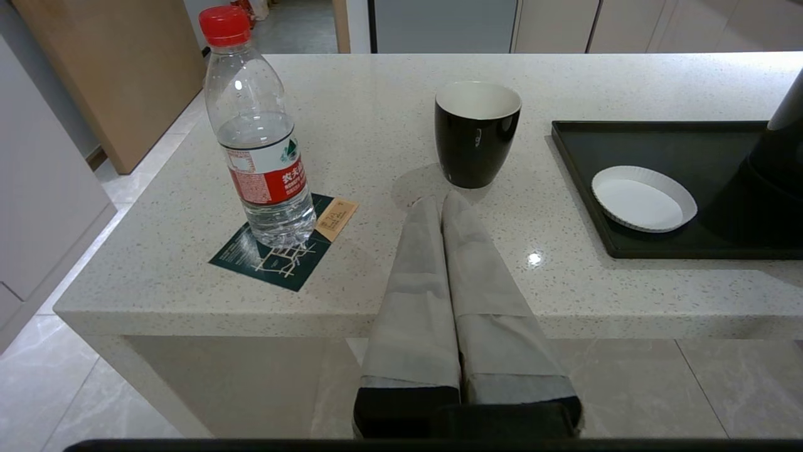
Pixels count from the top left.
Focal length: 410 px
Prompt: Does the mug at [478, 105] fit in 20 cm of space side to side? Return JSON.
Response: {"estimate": true}

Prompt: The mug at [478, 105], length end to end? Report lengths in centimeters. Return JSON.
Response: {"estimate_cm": 12.1}

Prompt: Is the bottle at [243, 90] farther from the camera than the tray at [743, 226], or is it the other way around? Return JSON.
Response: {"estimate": "tray"}

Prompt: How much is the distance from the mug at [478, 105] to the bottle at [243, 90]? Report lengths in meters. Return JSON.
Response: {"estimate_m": 0.269}

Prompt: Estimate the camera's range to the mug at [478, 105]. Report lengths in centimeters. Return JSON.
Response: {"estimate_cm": 46.9}

